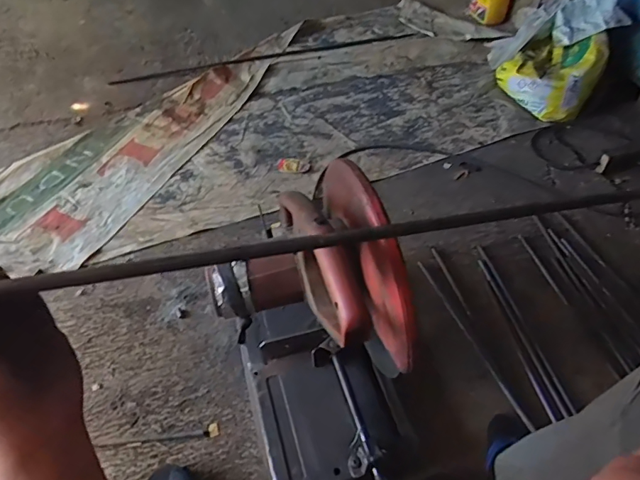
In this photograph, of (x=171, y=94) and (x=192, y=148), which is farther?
(x=171, y=94)

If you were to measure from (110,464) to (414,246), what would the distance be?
0.771 meters

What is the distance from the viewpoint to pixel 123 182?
1.314m

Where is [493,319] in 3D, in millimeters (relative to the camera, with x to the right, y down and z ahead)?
(379, 173, 984)

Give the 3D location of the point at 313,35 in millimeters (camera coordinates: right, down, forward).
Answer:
(-28, -850, 1877)

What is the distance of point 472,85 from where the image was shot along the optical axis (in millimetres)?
1580

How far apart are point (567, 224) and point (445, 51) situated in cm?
90.5

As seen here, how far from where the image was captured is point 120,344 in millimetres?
971

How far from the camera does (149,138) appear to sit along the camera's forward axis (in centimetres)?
147.2

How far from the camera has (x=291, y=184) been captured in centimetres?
131.3

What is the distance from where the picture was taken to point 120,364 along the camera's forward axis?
36.94 inches

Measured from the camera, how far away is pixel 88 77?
1.712 m

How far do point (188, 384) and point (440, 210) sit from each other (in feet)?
2.490

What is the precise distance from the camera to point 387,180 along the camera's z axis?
4.254 ft

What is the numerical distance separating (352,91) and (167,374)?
1149 mm

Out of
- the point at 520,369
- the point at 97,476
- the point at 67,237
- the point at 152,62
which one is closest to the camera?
the point at 97,476

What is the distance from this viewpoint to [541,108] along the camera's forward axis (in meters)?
1.448

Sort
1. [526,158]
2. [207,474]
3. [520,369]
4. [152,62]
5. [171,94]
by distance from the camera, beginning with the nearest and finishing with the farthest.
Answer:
[207,474] → [520,369] → [526,158] → [171,94] → [152,62]

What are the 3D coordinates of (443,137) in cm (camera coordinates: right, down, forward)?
(38.5, -32.1, 140.8)

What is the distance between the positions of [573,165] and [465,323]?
2.130ft

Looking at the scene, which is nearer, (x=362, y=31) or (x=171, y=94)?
(x=171, y=94)

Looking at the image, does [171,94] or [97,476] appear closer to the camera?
[97,476]

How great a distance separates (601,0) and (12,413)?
1765mm
